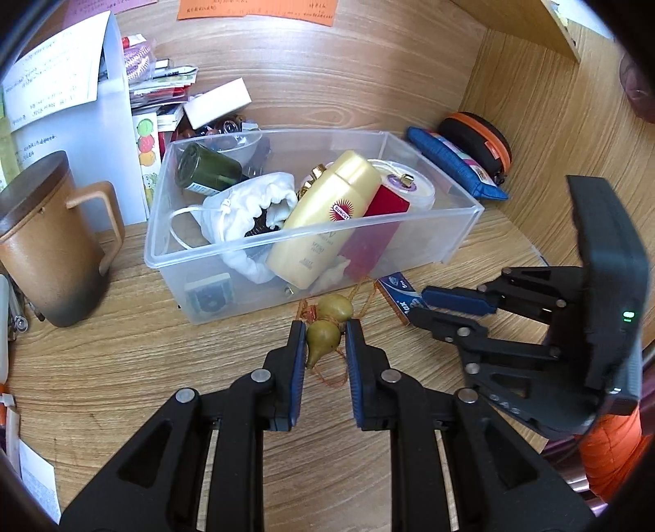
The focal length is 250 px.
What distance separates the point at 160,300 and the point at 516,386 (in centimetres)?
23.7

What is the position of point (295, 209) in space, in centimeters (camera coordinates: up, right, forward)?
(3.8, -2.2, 16.5)

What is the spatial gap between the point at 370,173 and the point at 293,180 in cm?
5.9

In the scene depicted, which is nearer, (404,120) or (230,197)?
(230,197)

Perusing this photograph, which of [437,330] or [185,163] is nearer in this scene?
[437,330]

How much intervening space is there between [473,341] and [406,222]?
87mm

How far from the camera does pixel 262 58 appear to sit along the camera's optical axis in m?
0.239

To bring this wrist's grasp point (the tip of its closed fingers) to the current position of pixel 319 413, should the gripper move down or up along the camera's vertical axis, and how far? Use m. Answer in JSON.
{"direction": "down", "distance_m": 0.056}

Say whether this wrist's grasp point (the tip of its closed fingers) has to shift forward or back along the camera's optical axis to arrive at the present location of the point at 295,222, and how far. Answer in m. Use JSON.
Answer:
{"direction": "forward", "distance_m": 0.033}

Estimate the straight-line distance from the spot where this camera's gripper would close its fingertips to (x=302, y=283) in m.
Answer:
0.051

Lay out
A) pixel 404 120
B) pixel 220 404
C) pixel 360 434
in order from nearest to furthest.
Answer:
pixel 220 404
pixel 360 434
pixel 404 120

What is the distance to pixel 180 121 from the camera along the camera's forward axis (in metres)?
0.216

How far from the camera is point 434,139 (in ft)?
1.221

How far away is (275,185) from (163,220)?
7.9 cm

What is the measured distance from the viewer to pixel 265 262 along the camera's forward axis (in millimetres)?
136

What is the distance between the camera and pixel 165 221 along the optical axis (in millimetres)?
128

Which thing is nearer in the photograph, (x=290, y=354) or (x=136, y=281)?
(x=290, y=354)

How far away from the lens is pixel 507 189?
0.368 meters

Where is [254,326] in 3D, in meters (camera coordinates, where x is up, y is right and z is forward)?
(-0.043, -0.052, 0.167)

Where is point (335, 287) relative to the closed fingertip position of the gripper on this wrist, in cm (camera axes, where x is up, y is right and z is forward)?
(1.7, 0.6, 6.8)

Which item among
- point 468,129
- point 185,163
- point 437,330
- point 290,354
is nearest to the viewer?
point 290,354

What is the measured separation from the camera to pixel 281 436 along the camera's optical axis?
4.74 inches

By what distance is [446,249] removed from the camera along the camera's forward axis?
23.0 cm

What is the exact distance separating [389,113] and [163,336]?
0.454 m

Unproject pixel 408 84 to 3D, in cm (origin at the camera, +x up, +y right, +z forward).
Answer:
(31.6, 14.0, 34.1)

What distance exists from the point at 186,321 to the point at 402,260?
17.9 cm

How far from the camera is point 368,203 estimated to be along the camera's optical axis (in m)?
0.180
